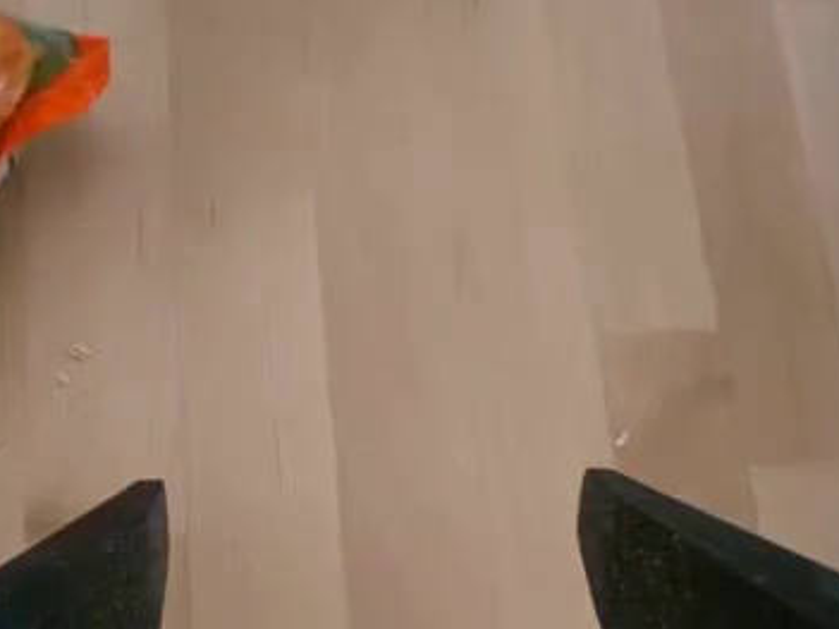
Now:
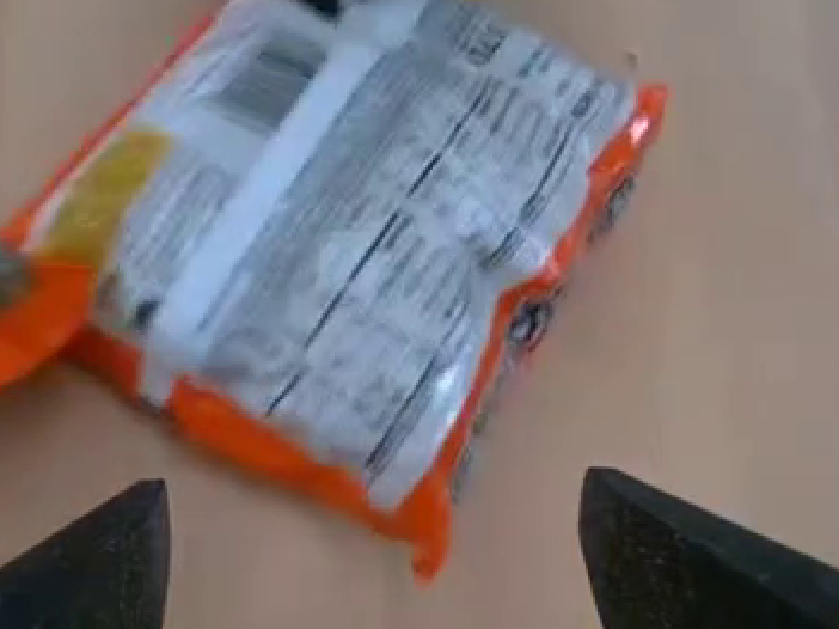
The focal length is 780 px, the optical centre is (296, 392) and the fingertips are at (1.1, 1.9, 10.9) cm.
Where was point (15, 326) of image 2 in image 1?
[70, 80]
